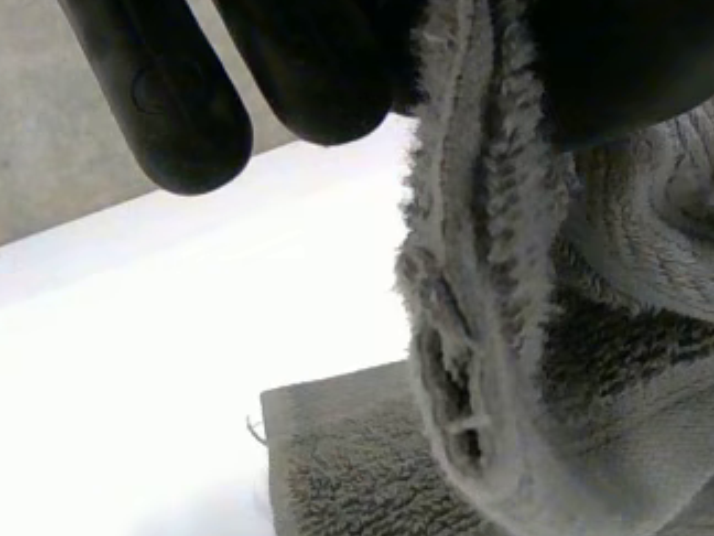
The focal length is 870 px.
the spot at pixel 117,56 camera depth - 118 millimeters
the spot at pixel 342,204/the spot at pixel 344,354 closer to camera - the spot at pixel 344,354
the spot at pixel 329,126 depth estimate - 126 millimeters
the spot at pixel 382,532 depth (from camera) - 253 millimeters
more distant: the spot at pixel 9,47 or the spot at pixel 175,369 - the spot at pixel 9,47
